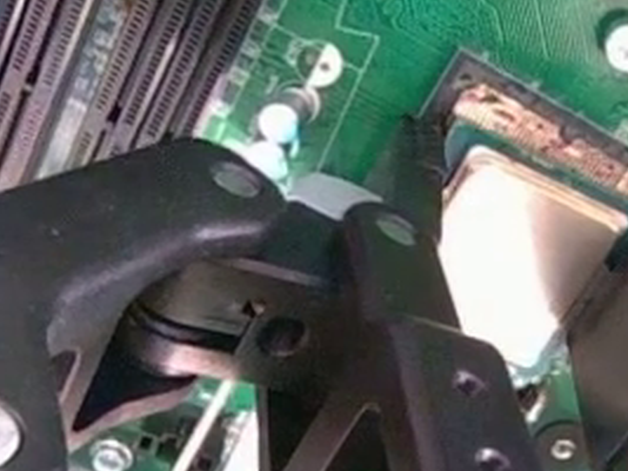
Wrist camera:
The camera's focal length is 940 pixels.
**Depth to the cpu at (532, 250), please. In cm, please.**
about 14.8 cm

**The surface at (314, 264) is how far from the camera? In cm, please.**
about 11.1 cm

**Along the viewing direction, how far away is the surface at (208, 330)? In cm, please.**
about 11.0 cm

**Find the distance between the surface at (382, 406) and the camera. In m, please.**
about 0.089 m

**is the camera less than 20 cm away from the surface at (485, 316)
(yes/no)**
yes

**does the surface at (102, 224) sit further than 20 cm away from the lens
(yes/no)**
no

